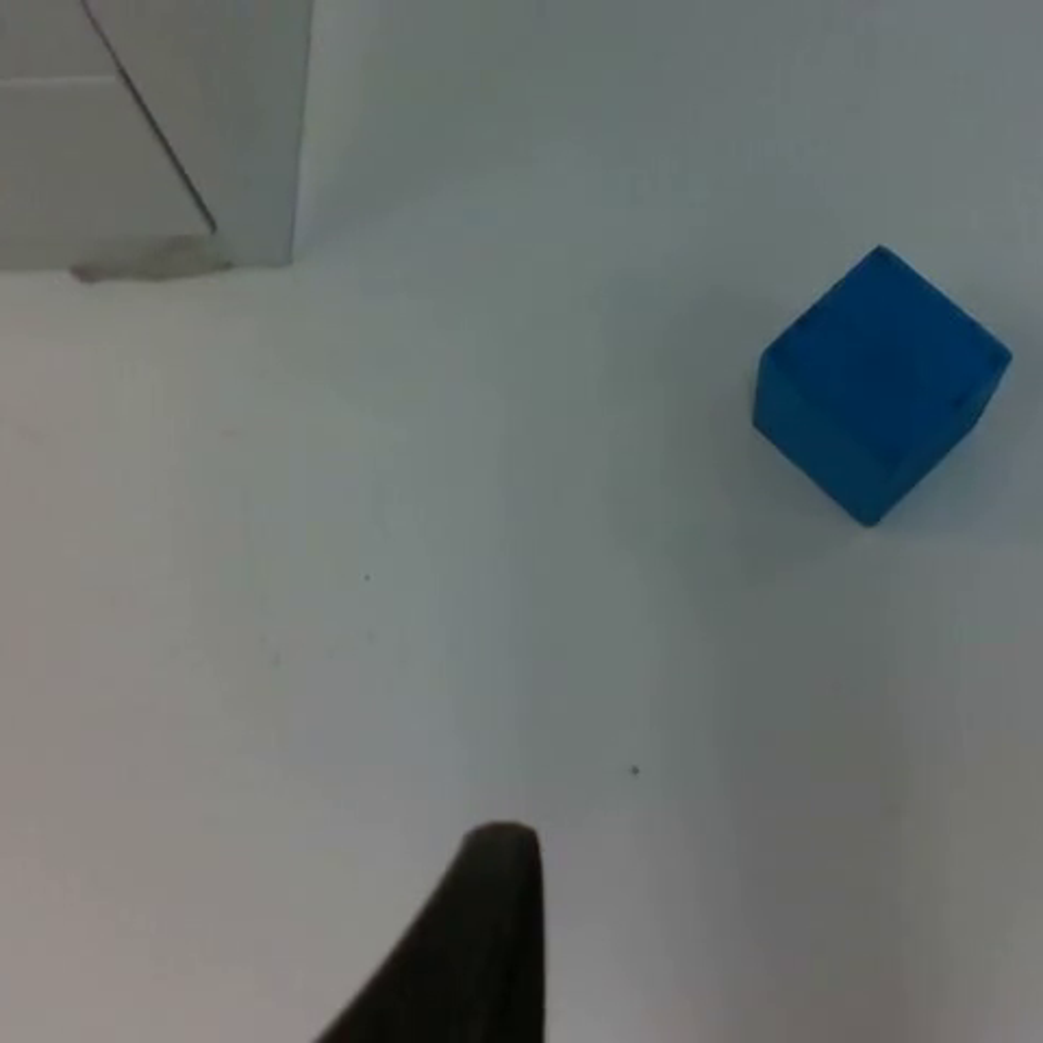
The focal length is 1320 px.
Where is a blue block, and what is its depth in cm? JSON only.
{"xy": [885, 374], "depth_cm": 35.3}
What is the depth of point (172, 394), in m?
0.418
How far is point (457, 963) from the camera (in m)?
0.089
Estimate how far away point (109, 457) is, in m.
0.412
